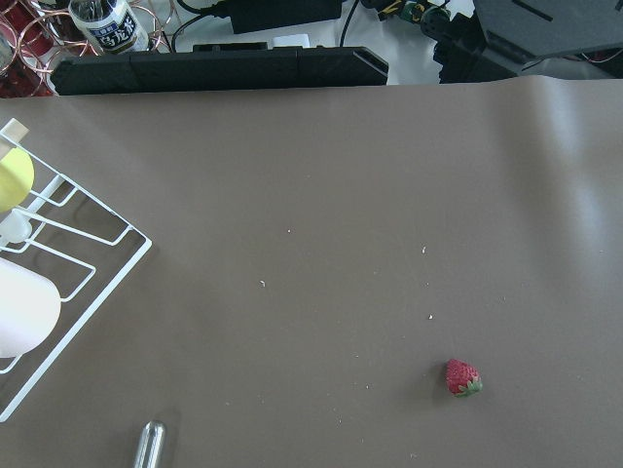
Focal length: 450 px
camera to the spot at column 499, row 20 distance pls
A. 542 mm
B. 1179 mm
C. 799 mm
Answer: A. 542 mm
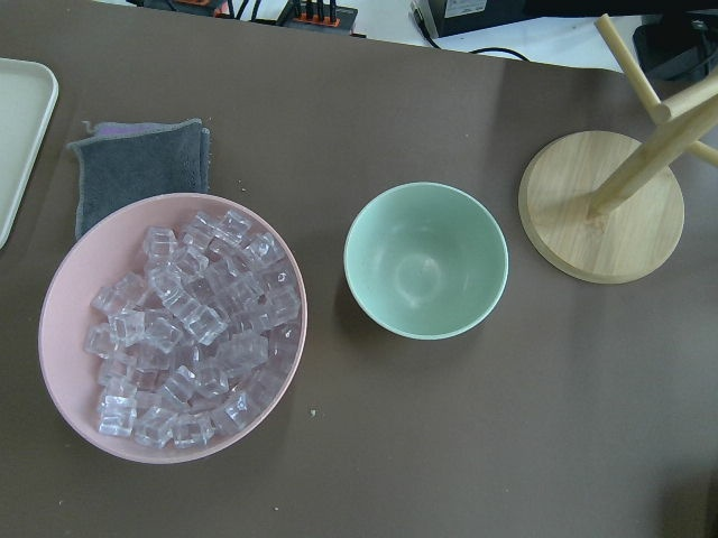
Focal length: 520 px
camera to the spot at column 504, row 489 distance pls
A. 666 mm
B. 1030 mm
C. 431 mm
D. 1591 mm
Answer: C. 431 mm
